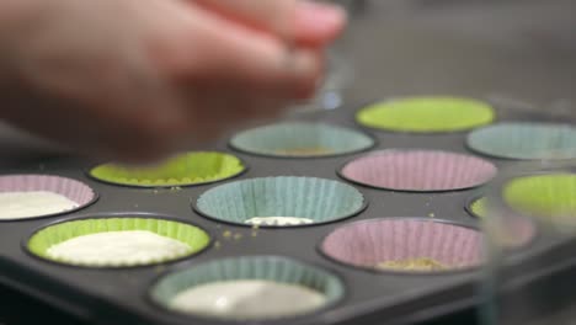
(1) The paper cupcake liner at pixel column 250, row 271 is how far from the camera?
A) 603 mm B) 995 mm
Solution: A
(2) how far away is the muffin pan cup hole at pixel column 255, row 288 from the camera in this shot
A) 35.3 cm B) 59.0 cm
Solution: B
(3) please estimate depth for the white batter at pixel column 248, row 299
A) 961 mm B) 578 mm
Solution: B
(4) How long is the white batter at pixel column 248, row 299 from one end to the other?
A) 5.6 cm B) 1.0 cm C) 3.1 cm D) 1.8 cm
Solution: A
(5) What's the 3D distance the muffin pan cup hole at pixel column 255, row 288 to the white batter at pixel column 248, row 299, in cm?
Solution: 1.3 cm
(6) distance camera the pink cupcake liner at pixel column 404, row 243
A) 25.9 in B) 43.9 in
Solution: A
